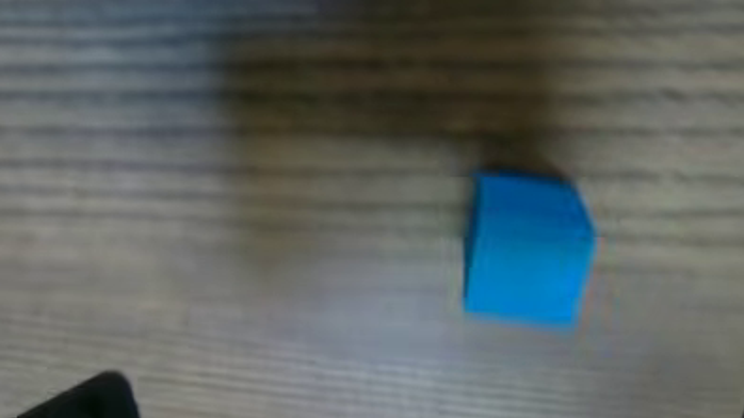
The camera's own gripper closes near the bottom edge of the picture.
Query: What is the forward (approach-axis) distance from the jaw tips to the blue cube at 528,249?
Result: 43 mm
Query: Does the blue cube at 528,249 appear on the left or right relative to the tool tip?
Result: right
